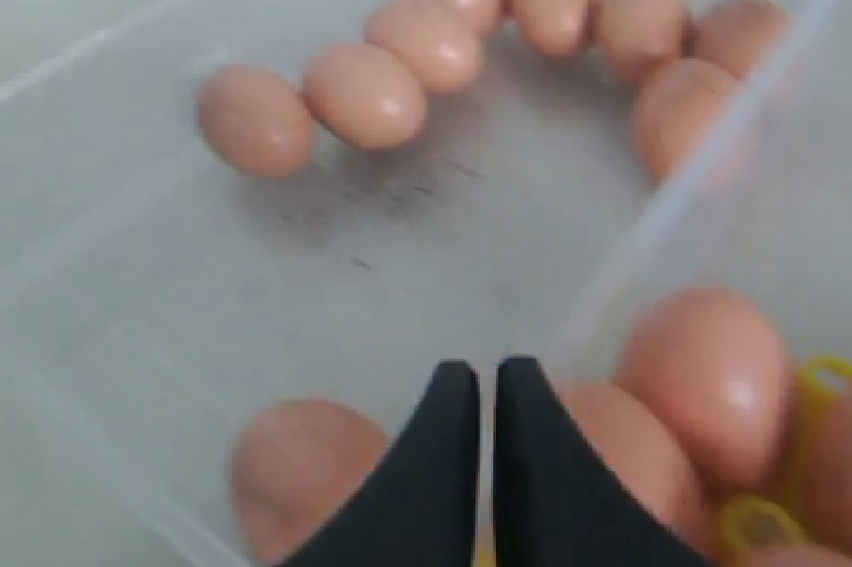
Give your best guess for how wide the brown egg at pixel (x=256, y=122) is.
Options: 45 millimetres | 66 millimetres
45 millimetres
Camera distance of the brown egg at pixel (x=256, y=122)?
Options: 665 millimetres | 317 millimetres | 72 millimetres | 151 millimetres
317 millimetres
